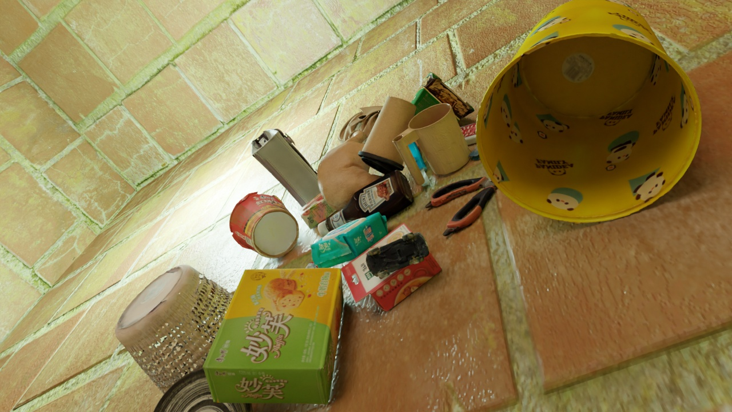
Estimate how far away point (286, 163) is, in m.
1.202
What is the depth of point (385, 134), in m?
0.966
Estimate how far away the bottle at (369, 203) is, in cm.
99.6
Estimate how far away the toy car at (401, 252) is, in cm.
72.6
